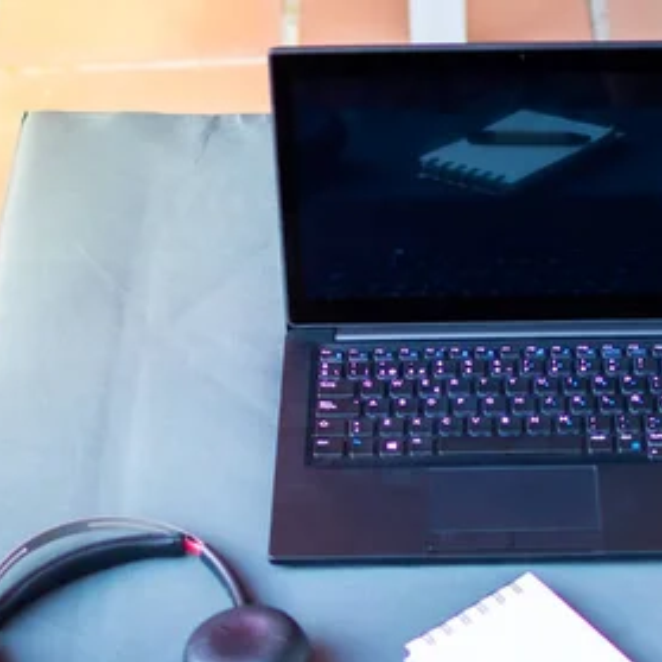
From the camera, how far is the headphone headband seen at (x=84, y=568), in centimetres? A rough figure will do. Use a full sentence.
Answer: In this image, the depth of the headphone headband seen at (x=84, y=568) is roughly 138 cm.
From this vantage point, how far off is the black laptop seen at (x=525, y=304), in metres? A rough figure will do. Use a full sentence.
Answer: The range from the camera to the black laptop seen at (x=525, y=304) is 1.50 m.
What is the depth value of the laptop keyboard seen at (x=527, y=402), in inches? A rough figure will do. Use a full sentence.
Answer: The laptop keyboard seen at (x=527, y=402) is at a depth of 58 in.
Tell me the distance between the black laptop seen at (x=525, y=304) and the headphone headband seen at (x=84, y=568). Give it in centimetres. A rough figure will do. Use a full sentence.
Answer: The distance from the black laptop seen at (x=525, y=304) to the headphone headband seen at (x=84, y=568) is 33 cm.
